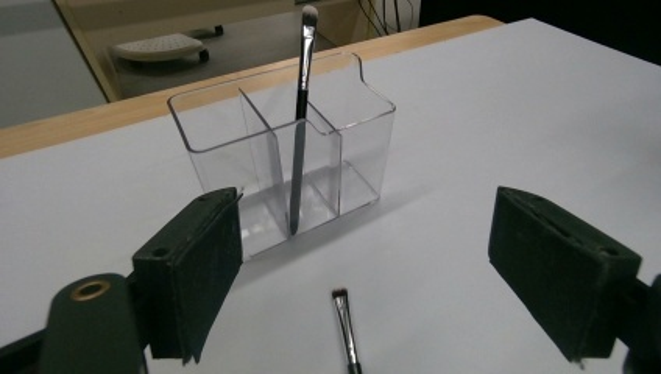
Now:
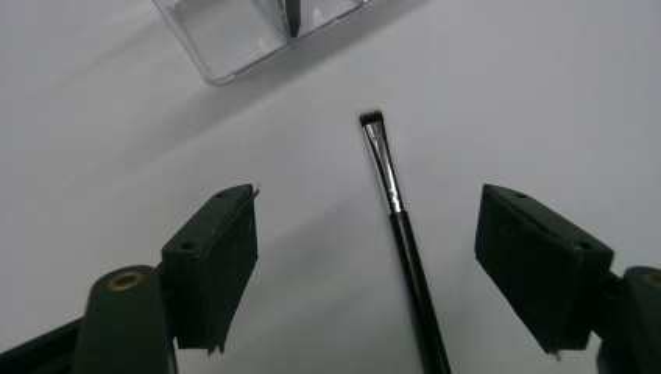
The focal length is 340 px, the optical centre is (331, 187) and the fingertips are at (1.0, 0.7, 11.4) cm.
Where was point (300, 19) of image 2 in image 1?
[298, 223]
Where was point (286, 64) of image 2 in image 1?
[285, 252]
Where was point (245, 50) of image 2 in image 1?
[261, 241]
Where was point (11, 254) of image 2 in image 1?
out of view
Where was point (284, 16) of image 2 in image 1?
[288, 221]
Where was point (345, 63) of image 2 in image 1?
[325, 254]
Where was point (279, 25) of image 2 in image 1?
[284, 227]
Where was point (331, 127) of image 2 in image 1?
[311, 298]
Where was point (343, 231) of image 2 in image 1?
out of view
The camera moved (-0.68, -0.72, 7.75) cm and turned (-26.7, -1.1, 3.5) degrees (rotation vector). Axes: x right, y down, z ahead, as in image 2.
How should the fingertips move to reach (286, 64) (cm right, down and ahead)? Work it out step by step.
Same point in image 1: (285, 252)
Lens distortion: small
Without the rotation = (285, 252) rotated by (26.7, 1.1, -3.5) degrees = (290, 93)
Parallax in y = 93 - 64 = 29 px
Pixels from centre = 93 - 187 = -94 px
Depth = (focal length · move down - pixels from centre · move ahead) / parallax = (340 · (-0.72) - (-94) · 7.75) / 29 = (-244.8 - (-728.5)) / 29 = 483.7 / 29 = 16.7 cm
Right of the camera = (x - centre x) · depth / focal length = (286 - 331) · 16.7 / 340 = -2.2 cm
Down from the camera = (y - centre y) · depth / focal length = (64 - 187) · 16.7 / 340 = -6.0 cm
From the fingertips = (right, down, depth) - fingertips = (-2.2, -6.0, 16.7) - (1.0, 0.7, 11.4) = (-3.2, -6.7, 5.3) cm
Between the fingers? no
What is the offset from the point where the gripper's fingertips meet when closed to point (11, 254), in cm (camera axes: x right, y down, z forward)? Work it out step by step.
Same point in image 1: out of view, so can't triangulate
Estimated depth ≈ 13.9 cm
Right of the camera = (x - centre x) · depth / focal length = (11 - 331) · 13.9 / 340 = -13.1 cm
Down from the camera = (y - centre y) · depth / focal length = (254 - 187) · 13.9 / 340 = 2.7 cm
From the fingertips = (right, down, depth) - fingertips = (-13.1, 2.7, 13.9) - (1.0, 0.7, 11.4) = (-14.1, 2.0, 2.5) cm
Between the fingers? no
